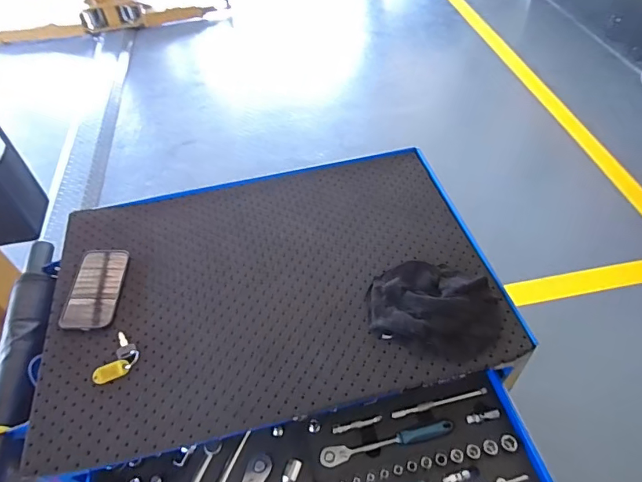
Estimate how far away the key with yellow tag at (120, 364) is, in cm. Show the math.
Endpoints: (125, 335), (94, 384)
Real size ≈ 8.1 cm
Apparent size = √((125 - 94)² + (384 - 335)²) = 58 px
Focal length ≈ 460 px
Distance = focal length × real size / apparent size = 460 × 8.1 / 58 = 64.2 cm
